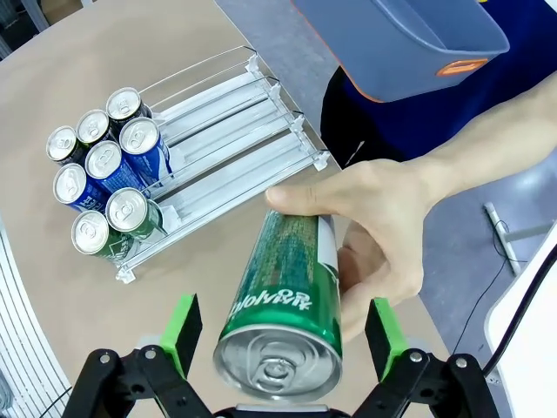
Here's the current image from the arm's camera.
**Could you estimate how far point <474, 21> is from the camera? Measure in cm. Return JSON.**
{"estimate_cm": 26.0}

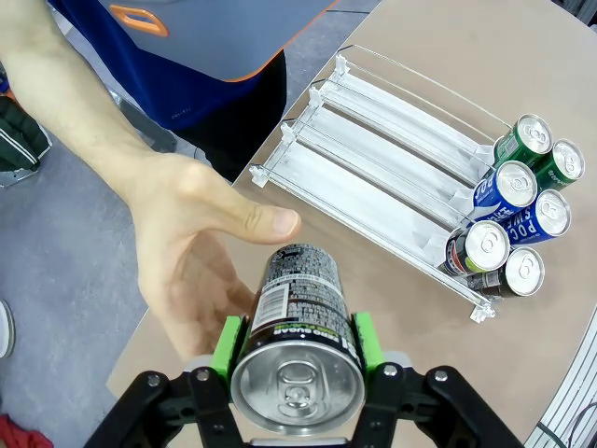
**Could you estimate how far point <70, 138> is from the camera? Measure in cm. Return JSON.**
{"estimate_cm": 20.3}

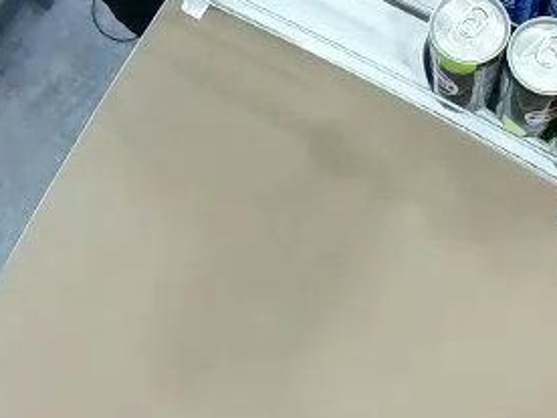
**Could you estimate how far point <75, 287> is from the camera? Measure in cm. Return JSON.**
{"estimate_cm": 60.0}

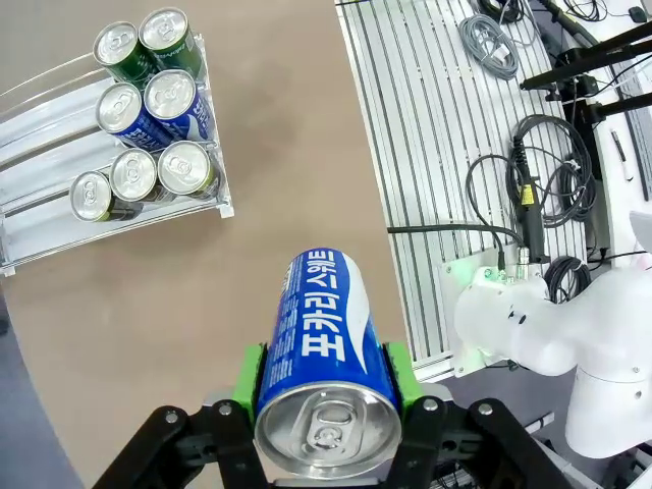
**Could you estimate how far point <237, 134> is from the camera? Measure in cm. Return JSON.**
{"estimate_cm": 45.0}

